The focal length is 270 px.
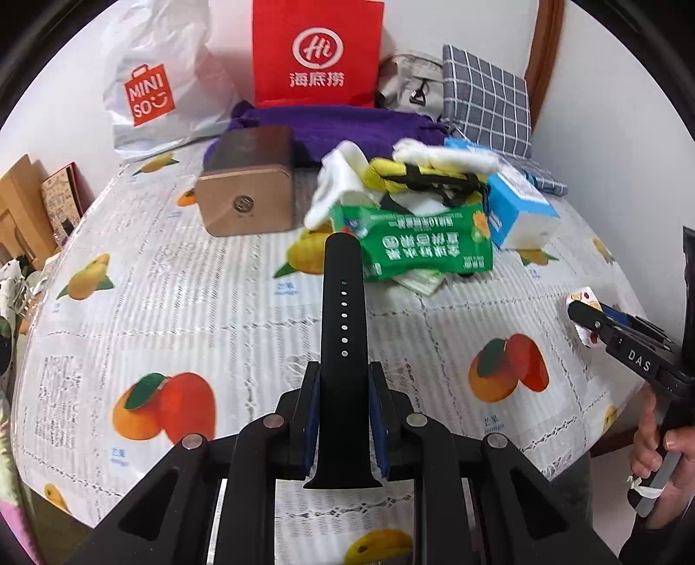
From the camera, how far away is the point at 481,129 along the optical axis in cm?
40.0

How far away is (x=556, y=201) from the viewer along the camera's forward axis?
0.37m

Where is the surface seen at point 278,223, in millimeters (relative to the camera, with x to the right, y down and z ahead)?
(-57, -68, 222)

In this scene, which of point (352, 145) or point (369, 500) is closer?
point (369, 500)

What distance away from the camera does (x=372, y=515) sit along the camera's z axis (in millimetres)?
110

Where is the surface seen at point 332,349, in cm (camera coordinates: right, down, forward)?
(-0.5, 2.0, 11.3)

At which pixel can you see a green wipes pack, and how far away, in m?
(417, 244), 0.179 m

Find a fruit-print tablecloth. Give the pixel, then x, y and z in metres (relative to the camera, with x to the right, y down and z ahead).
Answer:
(217,304), at (-0.091, 0.002, 0.178)

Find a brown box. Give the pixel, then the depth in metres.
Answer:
[248,191], 0.190 metres

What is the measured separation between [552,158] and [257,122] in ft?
2.45

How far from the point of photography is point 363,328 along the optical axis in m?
0.12

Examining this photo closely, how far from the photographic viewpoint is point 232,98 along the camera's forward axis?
13.61 inches

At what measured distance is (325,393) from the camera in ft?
0.34

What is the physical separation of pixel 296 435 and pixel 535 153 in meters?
0.89

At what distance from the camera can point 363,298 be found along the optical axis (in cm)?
12.7

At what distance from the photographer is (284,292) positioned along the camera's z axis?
19.0 cm

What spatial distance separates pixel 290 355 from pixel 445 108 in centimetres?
49.3

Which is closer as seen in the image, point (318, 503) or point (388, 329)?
point (318, 503)

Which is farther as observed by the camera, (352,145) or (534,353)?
(352,145)

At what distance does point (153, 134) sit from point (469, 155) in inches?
18.40

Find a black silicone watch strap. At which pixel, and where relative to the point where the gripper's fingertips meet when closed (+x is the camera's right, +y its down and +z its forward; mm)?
(343, 304), offset (1, -33, -6)
